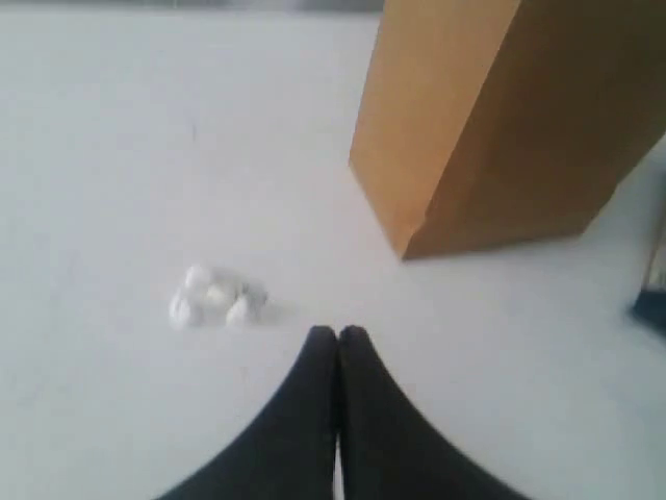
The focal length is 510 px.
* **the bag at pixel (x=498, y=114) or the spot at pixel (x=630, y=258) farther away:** The spot at pixel (x=630, y=258).
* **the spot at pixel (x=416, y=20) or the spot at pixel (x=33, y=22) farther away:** The spot at pixel (x=33, y=22).
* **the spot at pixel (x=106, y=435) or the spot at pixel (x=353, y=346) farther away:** The spot at pixel (x=106, y=435).
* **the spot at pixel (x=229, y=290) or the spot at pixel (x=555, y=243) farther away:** The spot at pixel (x=555, y=243).
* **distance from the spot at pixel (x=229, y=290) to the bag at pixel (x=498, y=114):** 22.6 cm.
